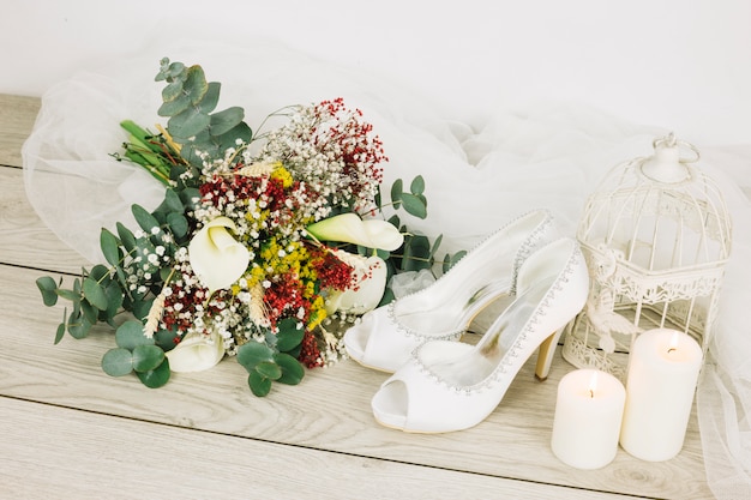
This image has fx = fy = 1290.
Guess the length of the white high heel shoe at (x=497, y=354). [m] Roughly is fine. 0.2
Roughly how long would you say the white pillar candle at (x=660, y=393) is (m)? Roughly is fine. 0.1
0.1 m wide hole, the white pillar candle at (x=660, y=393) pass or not Yes.
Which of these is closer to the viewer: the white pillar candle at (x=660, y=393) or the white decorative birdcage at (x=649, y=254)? white pillar candle
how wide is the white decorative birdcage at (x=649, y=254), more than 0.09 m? Yes.
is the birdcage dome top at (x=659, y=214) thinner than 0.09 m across No.
